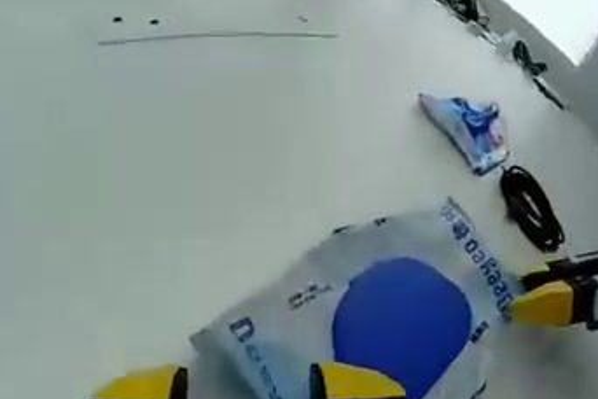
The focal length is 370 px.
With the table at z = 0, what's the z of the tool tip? 2.9 cm
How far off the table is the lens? 15.2 cm
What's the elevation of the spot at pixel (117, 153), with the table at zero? 0.0 cm
